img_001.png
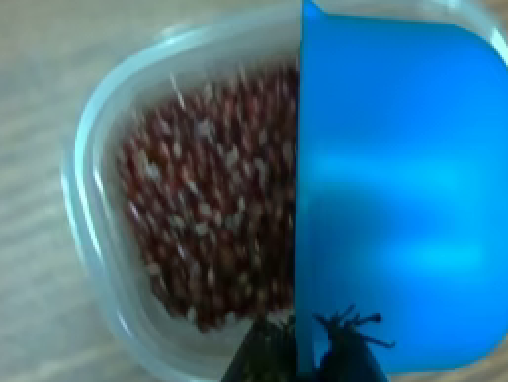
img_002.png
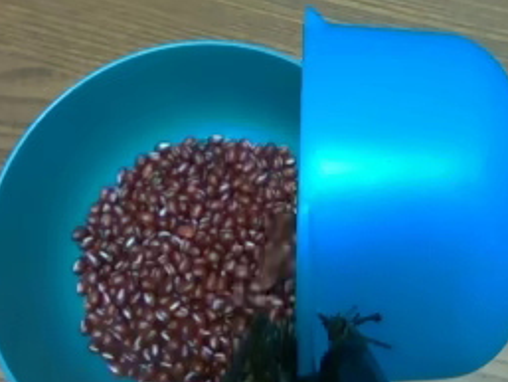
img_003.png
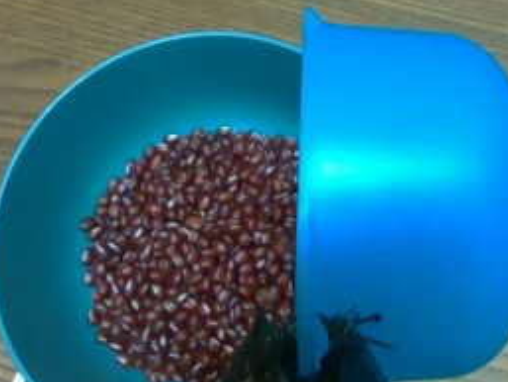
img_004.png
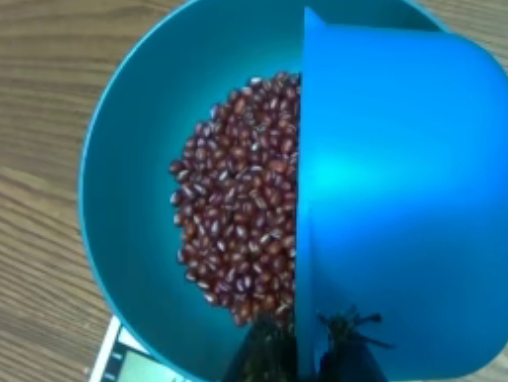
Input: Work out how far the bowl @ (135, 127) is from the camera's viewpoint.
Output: Around 28.9 centimeters
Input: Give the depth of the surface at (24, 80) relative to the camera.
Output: Around 40.1 centimeters
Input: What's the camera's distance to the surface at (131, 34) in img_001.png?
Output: Around 27.4 centimeters
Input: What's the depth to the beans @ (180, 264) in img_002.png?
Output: Around 29.6 centimeters
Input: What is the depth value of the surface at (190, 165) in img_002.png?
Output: Around 31.9 centimeters
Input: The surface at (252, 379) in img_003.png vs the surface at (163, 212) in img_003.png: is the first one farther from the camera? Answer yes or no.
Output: No
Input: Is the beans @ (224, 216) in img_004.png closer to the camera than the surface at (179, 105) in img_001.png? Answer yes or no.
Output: No
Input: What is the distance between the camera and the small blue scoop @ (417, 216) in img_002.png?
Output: Around 9.5 centimeters
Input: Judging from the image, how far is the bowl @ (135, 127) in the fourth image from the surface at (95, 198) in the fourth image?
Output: Around 3.8 centimeters
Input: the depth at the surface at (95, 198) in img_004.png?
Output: Around 26.9 centimeters
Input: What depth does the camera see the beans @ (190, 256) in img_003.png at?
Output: Around 29.6 centimeters
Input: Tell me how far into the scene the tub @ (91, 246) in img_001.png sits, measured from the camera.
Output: Around 19.9 centimeters
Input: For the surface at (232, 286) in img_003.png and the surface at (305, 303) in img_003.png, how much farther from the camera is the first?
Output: Around 19.6 centimeters
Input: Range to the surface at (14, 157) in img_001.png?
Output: Around 26.7 centimeters
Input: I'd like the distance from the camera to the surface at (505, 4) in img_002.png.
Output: Around 38.5 centimeters
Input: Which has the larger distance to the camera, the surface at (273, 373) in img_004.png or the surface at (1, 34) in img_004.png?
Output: The surface at (1, 34) in img_004.png
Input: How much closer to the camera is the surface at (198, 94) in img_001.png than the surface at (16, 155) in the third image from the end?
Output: 3.7 centimeters
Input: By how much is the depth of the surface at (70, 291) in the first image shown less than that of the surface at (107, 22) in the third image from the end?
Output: 13.3 centimeters
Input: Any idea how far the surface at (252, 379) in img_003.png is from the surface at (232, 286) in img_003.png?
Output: Around 21.8 centimeters
